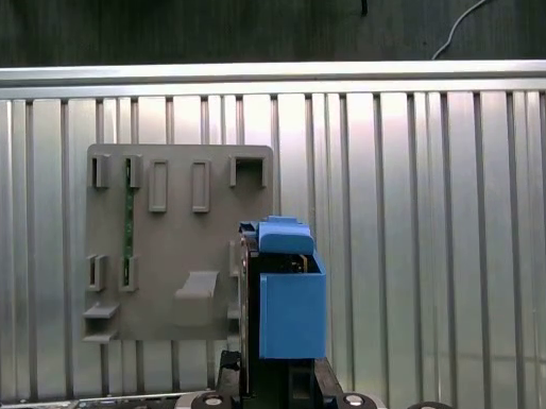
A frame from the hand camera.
depth from camera for the surface at x=389, y=393
Roughly is fine.

49 centimeters.

Give the pixel coordinates of the grey fixture plate.

x=176, y=240

